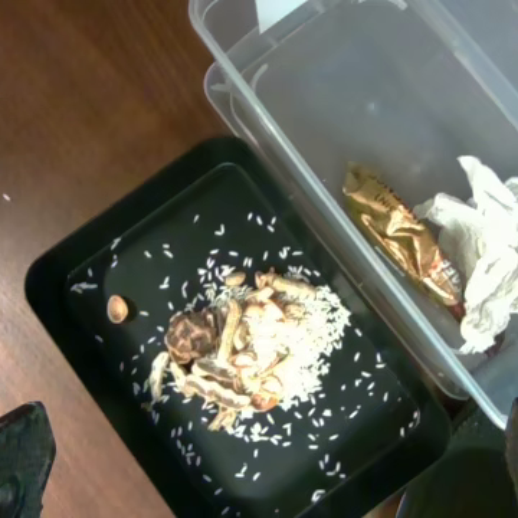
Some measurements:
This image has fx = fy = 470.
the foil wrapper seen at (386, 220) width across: 3.2 centimeters.
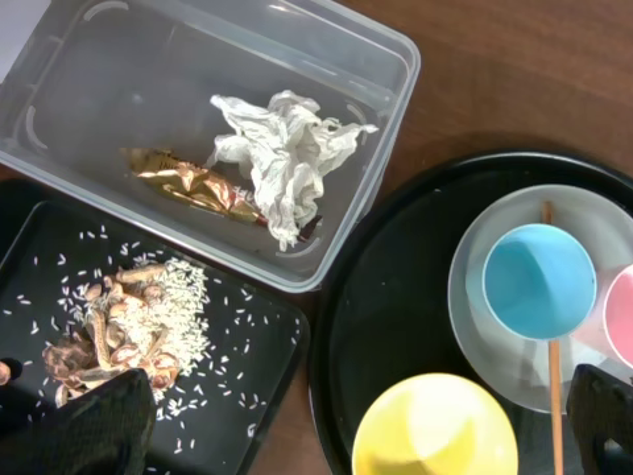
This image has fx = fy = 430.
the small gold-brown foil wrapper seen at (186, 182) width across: 3.1 centimeters.
